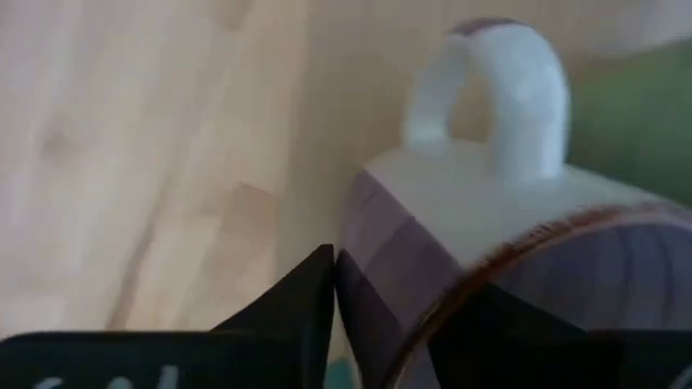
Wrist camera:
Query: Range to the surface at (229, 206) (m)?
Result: 0.311
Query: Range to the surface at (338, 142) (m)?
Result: 0.306
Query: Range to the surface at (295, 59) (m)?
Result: 0.274
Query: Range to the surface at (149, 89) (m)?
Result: 0.263
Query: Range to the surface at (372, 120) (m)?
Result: 0.304
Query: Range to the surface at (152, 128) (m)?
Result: 0.274
